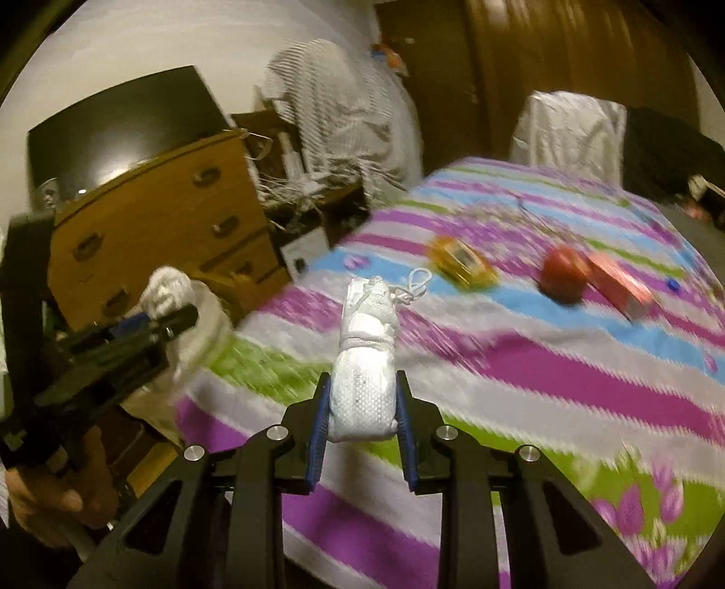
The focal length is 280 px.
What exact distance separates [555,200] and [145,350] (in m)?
0.891

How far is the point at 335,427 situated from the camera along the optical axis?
0.104m

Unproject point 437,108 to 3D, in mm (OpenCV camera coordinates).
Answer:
(695, -1861, 2023)

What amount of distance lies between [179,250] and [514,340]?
35.56 inches

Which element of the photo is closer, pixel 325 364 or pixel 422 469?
pixel 422 469

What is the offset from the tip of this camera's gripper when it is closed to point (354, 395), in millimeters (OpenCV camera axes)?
(-4, -3, -24)

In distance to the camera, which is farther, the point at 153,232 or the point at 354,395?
the point at 153,232

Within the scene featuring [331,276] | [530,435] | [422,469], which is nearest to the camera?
[422,469]

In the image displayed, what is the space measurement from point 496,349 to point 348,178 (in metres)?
1.265

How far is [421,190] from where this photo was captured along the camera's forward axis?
0.716 metres

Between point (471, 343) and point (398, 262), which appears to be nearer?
point (471, 343)

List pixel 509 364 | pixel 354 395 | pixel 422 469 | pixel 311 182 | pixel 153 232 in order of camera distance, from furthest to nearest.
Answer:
pixel 311 182 → pixel 153 232 → pixel 509 364 → pixel 354 395 → pixel 422 469

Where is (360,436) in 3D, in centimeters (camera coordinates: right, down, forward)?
(0.0, 5.1, 10.3)

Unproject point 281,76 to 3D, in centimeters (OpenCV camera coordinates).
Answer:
(-46.1, -133.2, 113.3)

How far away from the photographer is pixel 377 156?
1.382m

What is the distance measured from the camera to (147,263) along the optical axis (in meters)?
0.645

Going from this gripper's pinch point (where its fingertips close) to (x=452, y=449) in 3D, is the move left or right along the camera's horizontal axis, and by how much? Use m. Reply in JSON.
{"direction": "right", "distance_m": 0.025}

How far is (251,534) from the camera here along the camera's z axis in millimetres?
41

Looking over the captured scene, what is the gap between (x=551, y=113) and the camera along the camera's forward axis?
96.0cm

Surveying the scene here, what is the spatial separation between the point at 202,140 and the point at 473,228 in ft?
2.833

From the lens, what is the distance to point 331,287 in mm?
389

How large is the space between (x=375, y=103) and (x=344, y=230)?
0.920m

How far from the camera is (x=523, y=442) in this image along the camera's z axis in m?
0.174

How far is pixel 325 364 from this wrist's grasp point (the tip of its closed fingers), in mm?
143

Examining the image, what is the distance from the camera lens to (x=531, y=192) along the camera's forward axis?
2.160ft

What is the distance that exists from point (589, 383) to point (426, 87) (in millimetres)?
2779

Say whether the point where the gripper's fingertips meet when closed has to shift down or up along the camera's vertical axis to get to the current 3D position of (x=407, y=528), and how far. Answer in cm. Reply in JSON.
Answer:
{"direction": "down", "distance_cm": 11.0}
